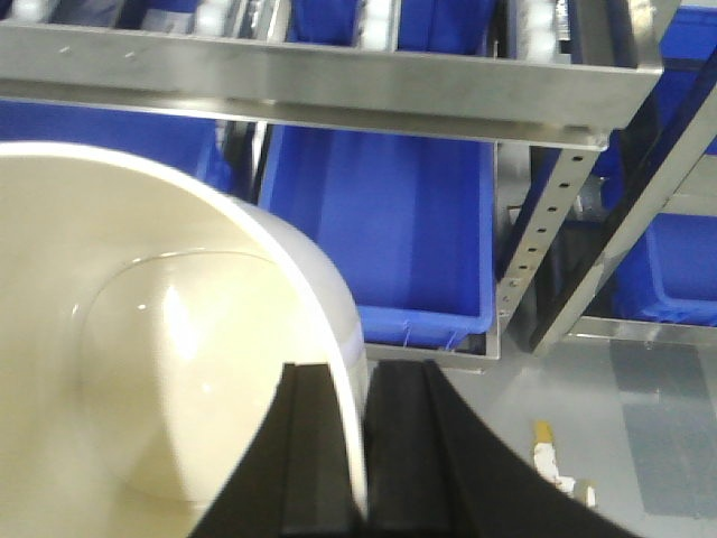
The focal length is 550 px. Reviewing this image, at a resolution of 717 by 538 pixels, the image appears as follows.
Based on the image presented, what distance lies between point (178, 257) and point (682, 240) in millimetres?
1087

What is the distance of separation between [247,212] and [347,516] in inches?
2.31

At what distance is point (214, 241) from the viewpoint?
0.158 meters

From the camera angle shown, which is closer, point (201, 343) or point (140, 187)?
point (140, 187)

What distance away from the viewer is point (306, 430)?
8.8 cm

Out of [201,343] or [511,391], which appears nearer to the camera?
[201,343]

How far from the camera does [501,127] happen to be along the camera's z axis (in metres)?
0.500

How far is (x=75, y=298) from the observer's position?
0.526ft

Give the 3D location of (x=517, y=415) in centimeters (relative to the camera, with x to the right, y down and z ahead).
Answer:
(30.4, 31.5, 106.5)

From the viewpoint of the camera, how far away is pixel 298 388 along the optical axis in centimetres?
9.9

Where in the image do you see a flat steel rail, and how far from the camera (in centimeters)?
[326, 84], 47.4 centimeters

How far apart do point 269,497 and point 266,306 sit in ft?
0.294

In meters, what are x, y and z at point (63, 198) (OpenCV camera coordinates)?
(-0.066, -0.011, 0.128)

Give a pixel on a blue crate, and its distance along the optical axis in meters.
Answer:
[387, 230], 0.950 meters

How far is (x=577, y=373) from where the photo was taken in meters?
1.086

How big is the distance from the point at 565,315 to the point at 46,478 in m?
0.933

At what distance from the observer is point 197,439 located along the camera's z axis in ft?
0.541

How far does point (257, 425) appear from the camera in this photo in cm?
16.7

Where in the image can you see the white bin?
(169, 337)

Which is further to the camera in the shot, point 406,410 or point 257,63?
point 257,63
